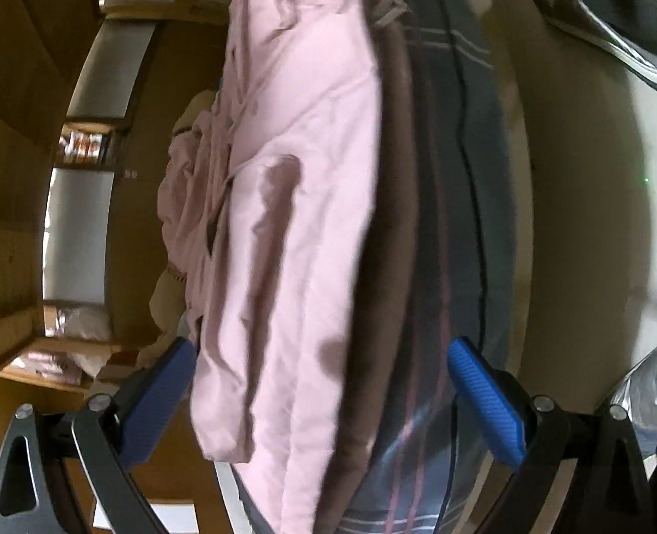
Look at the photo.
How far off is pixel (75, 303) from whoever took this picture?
1.25 meters
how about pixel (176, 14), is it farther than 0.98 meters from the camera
Yes
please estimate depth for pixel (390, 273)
0.14 meters
